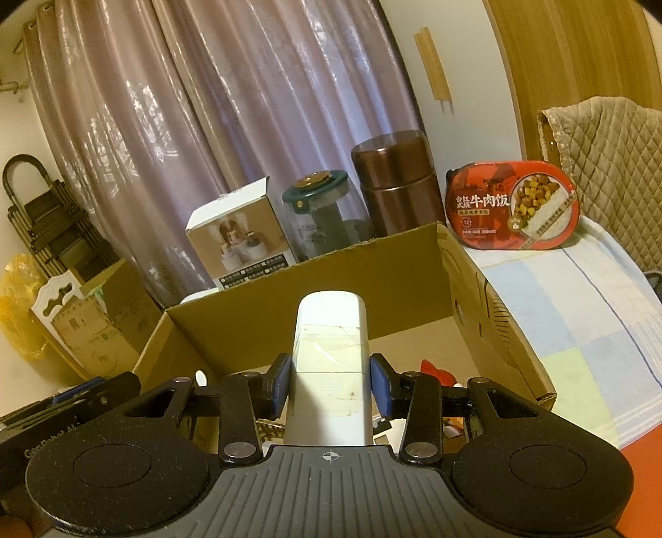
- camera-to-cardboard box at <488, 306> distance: 19.4 cm.
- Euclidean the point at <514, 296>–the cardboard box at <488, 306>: 19.0 cm.
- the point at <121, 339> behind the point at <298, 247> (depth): 45.9 cm.
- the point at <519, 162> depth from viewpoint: 34.8 cm.
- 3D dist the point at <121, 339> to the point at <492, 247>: 113.3 cm.
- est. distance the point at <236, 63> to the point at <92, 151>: 92.1 cm.
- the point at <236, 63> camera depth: 100.4 cm.
